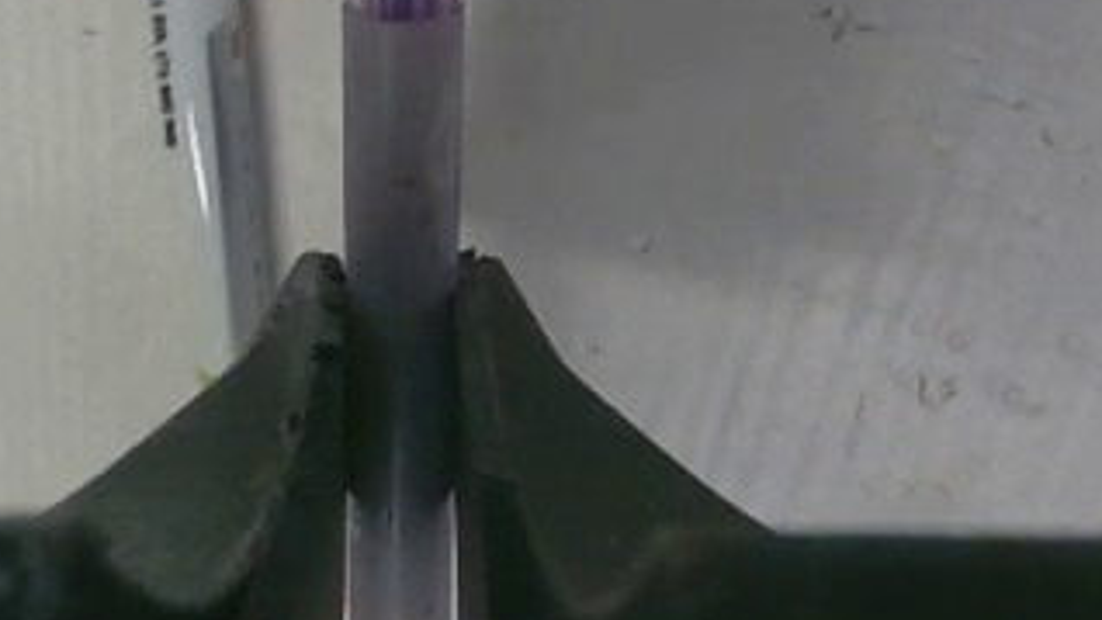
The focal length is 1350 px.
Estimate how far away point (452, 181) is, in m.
0.126
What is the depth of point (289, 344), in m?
0.113
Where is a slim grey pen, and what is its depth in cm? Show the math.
Pixel: (396, 25)
Edges: (344, 206), (459, 206)
Size in pixels = 459 - 344 = 115 px
Real size ≈ 1.1 cm
Depth = focal length × real size / size in pixels = 1350 × 1.1 / 115 = 12.9 cm
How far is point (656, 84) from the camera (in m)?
0.152
